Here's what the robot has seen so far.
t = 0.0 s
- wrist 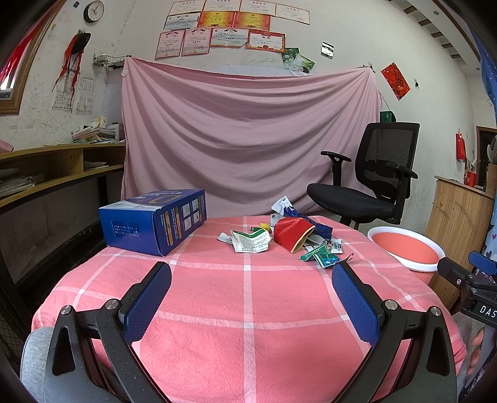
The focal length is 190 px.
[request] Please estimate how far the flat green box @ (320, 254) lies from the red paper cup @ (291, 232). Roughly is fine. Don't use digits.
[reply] eight centimetres
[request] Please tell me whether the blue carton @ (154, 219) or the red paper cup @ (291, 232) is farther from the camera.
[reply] the red paper cup
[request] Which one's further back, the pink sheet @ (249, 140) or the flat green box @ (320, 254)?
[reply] the pink sheet
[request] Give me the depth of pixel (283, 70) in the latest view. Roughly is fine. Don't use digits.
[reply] one hundred five centimetres
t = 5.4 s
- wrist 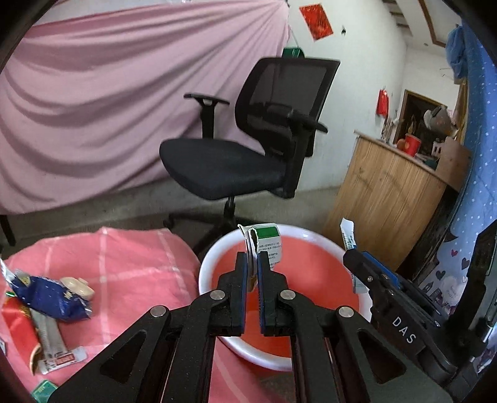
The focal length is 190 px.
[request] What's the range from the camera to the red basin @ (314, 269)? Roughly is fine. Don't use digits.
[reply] thirty-seven centimetres
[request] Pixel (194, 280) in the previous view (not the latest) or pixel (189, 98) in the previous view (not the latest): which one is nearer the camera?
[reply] pixel (194, 280) in the previous view (not the latest)
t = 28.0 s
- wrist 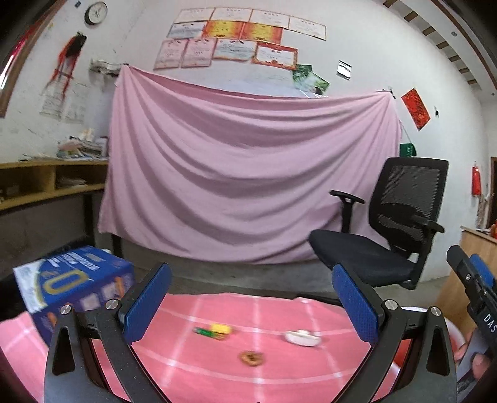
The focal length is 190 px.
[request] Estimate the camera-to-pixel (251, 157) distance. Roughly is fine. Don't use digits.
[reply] ninety-nine centimetres
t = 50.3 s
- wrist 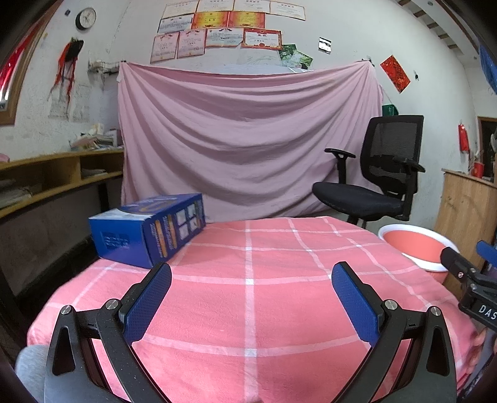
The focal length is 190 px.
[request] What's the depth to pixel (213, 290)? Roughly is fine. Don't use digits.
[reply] twenty-one centimetres
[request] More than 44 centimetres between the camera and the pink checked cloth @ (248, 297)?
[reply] nope
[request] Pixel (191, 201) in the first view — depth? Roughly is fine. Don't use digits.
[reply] thirty-six centimetres
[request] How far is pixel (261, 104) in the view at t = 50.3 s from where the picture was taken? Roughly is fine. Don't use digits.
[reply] one hundred five centimetres
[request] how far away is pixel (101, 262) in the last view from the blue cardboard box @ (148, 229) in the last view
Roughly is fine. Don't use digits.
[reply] thirteen centimetres
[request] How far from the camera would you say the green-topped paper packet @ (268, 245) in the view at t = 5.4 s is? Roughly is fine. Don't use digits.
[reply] fifteen centimetres
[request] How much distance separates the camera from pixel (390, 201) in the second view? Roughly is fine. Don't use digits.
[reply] fifty-six centimetres
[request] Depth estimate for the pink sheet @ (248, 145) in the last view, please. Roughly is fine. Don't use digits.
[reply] one hundred nine centimetres
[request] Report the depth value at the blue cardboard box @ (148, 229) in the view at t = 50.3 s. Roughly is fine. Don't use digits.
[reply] twenty-two centimetres
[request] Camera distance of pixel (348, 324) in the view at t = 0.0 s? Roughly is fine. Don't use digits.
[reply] fifteen centimetres
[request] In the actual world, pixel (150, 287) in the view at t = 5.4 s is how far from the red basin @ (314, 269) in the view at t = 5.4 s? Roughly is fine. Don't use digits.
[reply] thirty-one centimetres
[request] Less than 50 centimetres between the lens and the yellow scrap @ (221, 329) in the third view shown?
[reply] yep
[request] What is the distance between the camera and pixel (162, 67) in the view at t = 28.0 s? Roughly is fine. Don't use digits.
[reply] ninety centimetres
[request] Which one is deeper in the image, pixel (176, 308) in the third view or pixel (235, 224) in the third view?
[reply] pixel (235, 224) in the third view
